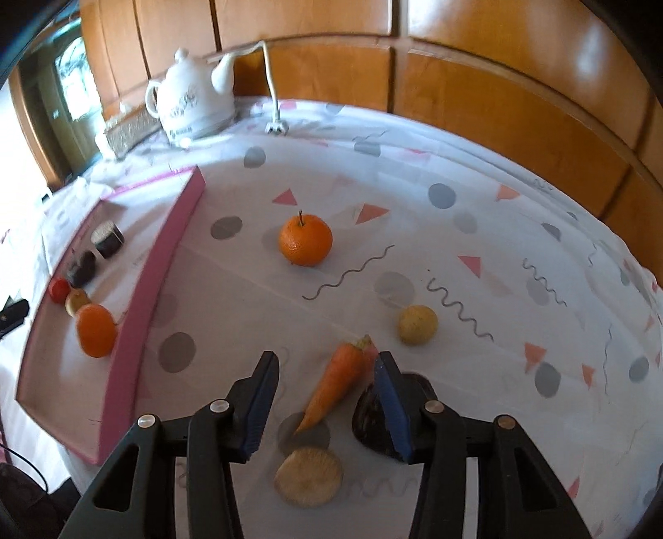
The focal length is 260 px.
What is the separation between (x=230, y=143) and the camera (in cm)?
27.6

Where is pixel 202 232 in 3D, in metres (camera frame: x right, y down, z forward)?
(-0.115, -0.053, 0.215)

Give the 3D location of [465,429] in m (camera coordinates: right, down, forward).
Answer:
(0.043, 0.044, 0.062)

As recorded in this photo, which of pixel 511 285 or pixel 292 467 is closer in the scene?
pixel 292 467

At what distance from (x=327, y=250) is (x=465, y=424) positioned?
143 mm

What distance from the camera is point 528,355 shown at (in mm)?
147

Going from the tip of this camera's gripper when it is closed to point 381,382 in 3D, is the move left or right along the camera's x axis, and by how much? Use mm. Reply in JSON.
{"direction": "right", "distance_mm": 23}

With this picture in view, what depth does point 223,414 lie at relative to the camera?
2.80 inches

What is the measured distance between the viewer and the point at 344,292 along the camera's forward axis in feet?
0.599

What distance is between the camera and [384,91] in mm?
293

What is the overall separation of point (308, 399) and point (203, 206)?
0.216 meters

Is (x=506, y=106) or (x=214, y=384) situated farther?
(x=506, y=106)

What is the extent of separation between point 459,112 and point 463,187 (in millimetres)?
151

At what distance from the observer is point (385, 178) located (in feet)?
0.810

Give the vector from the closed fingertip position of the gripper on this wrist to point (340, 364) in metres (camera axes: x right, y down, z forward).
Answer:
(0.007, 0.005, 0.007)

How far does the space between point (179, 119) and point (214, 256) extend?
1.096 ft

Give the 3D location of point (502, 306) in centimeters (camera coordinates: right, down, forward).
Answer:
(14.4, 1.4, 17.2)

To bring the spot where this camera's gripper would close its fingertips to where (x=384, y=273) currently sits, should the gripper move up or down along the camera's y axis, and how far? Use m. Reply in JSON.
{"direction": "up", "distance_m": 0.048}

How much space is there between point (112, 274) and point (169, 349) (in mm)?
127

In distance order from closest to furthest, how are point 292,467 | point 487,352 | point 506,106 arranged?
point 292,467, point 487,352, point 506,106

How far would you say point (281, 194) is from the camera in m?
0.242

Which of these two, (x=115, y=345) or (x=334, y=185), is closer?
(x=115, y=345)

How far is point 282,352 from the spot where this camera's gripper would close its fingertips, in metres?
0.040

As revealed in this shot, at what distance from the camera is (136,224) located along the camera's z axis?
0.234 m

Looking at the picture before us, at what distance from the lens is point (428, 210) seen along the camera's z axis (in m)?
0.227

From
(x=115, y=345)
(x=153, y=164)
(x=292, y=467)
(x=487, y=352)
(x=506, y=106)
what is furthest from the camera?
(x=153, y=164)

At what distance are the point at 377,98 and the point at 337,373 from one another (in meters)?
0.390
